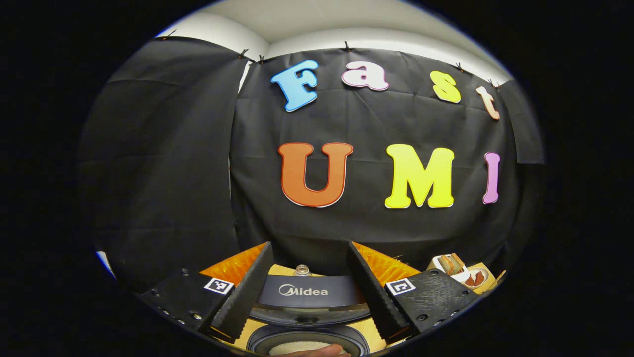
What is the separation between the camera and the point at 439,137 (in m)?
0.501

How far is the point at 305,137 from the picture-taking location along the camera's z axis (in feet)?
2.077

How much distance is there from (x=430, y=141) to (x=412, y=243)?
488mm

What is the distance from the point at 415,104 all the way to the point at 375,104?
19.9 cm

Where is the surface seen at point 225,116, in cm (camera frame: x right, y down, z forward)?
(-43.6, -34.9, 61.7)

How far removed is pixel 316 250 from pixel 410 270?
0.583 meters

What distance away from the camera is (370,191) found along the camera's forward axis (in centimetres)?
56.5

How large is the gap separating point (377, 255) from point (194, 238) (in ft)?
2.394

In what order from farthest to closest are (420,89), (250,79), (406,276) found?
(250,79)
(420,89)
(406,276)

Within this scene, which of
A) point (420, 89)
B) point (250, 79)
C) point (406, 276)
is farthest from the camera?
point (250, 79)

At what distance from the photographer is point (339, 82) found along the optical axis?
1.964 feet

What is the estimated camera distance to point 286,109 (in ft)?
2.161

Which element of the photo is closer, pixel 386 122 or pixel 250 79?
pixel 386 122

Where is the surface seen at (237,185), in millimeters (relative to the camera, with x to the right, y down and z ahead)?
(-373, 31, 694)

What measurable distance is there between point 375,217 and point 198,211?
73.1cm

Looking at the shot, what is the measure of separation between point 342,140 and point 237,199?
1.868 feet

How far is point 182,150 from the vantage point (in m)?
0.462

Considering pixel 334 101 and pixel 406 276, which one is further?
pixel 334 101

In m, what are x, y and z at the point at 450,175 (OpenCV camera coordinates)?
(0.560, -0.022, 0.474)

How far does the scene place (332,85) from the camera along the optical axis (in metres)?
0.607

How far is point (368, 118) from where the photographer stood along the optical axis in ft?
1.879

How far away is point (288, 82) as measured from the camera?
657 mm

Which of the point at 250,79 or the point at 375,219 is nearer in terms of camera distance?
the point at 375,219
